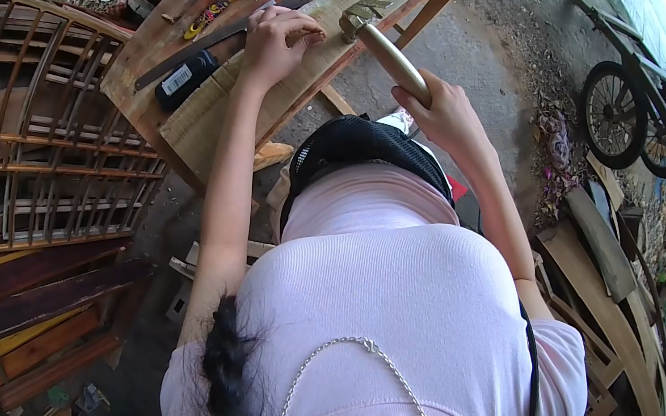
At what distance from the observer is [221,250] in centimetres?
31.8

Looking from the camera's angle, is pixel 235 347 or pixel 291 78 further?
pixel 291 78

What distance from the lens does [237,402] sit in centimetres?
12.7

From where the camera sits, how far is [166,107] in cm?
32.5

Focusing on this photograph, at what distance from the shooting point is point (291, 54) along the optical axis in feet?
0.942

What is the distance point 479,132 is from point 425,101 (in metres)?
0.069

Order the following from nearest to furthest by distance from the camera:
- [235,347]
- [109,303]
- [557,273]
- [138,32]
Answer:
[235,347] → [138,32] → [557,273] → [109,303]

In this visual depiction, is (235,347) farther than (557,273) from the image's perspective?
No

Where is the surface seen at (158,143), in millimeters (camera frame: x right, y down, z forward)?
(-269, -103, 354)

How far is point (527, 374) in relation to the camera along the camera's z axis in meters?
0.124

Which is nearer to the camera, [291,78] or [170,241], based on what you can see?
[291,78]

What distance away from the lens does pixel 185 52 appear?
32.4 cm

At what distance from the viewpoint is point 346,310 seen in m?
0.172

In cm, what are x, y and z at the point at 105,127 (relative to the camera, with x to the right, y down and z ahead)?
(-87.4, -32.1, 75.2)

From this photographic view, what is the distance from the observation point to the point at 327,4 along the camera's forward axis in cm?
30.1

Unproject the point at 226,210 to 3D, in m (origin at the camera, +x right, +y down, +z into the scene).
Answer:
(-0.133, 0.003, 0.324)

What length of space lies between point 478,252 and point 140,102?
490 mm

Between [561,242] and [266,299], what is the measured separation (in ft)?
6.010

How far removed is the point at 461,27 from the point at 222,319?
1587 mm

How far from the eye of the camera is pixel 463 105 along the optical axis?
261 millimetres

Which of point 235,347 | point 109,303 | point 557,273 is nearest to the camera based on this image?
point 235,347

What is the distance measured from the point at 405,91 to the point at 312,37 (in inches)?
5.29

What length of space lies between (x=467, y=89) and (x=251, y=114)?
1.270 metres
